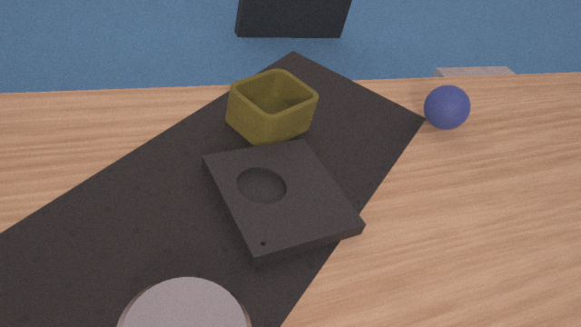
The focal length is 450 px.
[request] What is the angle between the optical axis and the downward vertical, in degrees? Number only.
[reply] 49
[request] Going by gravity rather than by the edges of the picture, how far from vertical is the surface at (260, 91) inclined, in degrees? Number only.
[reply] 0
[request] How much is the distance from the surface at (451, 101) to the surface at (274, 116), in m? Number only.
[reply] 0.230
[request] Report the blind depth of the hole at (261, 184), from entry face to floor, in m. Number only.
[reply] 0.007
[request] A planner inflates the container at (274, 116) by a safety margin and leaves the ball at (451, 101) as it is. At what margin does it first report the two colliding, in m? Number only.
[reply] 0.152
